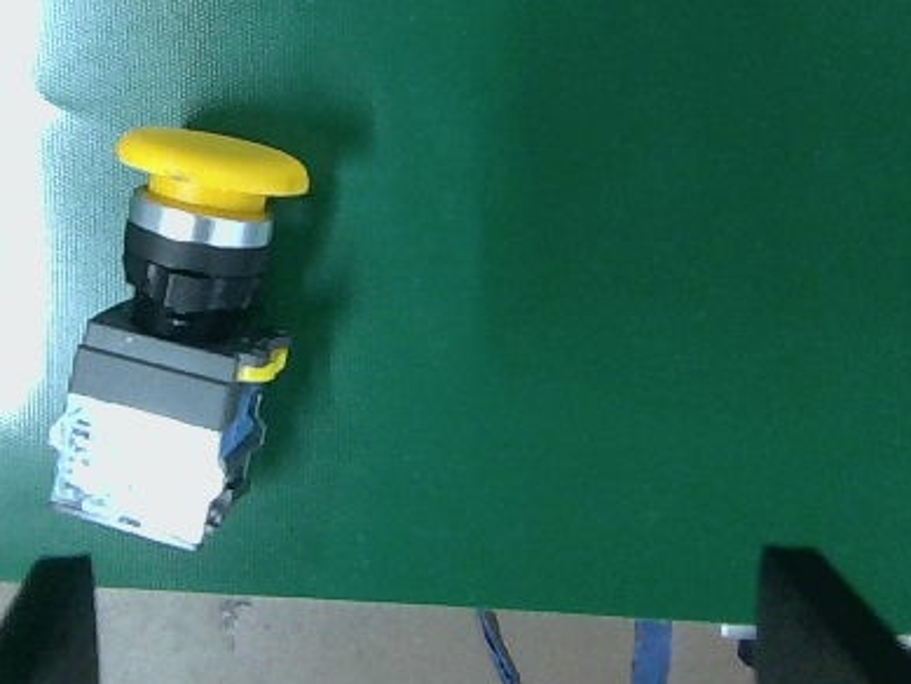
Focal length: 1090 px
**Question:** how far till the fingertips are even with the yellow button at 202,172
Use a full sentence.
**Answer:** In the gripper's forward direction, the gap from the tips to the yellow button at 202,172 measures 0.055m.

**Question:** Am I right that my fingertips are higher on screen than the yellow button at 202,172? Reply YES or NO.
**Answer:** NO.

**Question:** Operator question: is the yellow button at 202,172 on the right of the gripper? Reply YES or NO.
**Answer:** NO

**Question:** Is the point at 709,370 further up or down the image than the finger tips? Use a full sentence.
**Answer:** The point at 709,370 is further up in the image.

